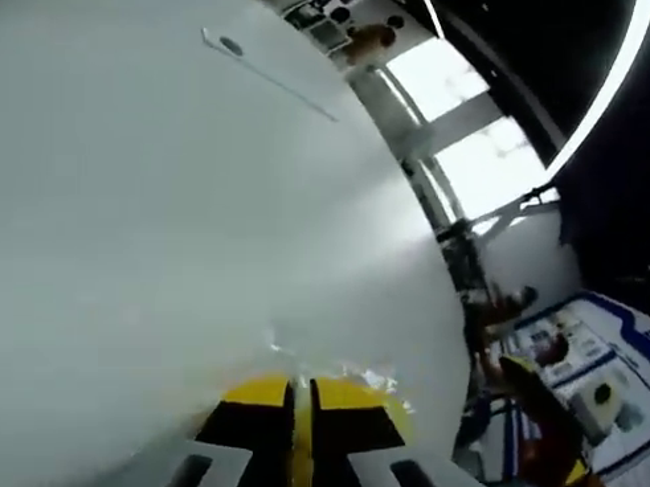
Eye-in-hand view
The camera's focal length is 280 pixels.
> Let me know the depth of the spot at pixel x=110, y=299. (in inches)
3.4 inches.
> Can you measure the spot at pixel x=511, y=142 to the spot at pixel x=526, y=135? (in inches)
12.5 inches.
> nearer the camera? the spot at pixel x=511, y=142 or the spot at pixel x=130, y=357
The spot at pixel x=130, y=357.
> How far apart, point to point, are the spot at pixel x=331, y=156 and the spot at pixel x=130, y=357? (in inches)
13.1 inches.
